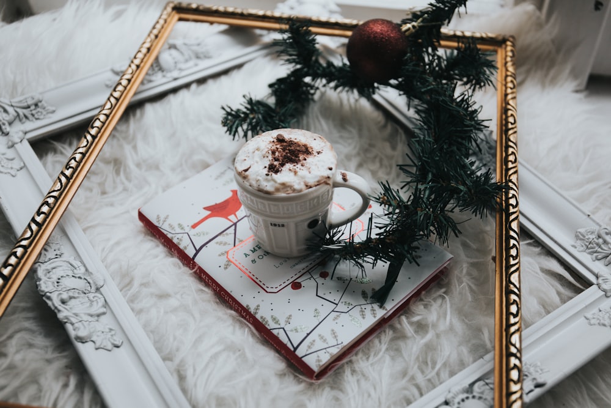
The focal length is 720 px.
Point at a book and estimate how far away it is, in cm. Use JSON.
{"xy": [277, 284], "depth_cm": 66.3}
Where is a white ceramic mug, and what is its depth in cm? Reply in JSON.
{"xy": [295, 196], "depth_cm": 60.5}
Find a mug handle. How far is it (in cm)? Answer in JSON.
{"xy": [352, 185], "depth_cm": 63.9}
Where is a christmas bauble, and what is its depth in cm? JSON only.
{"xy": [377, 50], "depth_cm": 74.6}
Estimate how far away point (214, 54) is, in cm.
90.5
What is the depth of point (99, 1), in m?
0.925
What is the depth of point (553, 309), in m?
0.660
